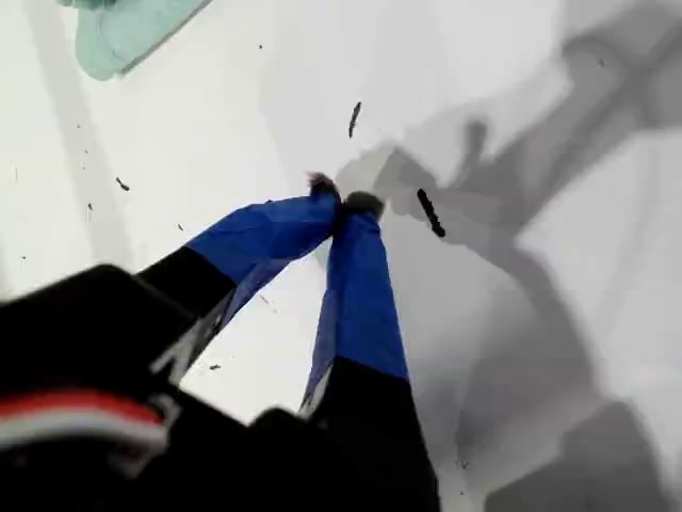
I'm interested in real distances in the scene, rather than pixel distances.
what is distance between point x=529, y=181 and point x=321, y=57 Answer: 8.6 cm
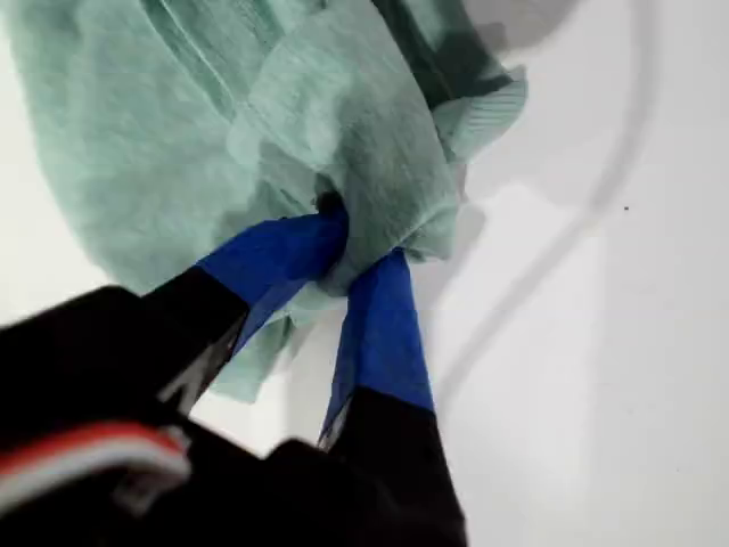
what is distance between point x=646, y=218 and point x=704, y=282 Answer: 3.4 cm
